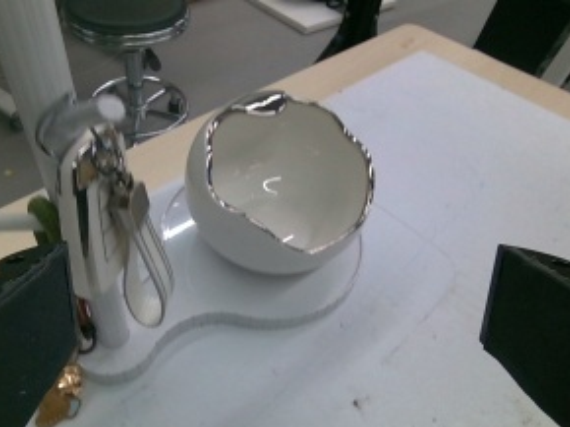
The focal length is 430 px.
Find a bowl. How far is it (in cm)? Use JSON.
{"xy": [280, 172], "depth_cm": 35.3}
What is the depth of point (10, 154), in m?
1.35
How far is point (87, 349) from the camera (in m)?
0.28
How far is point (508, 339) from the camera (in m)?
0.09
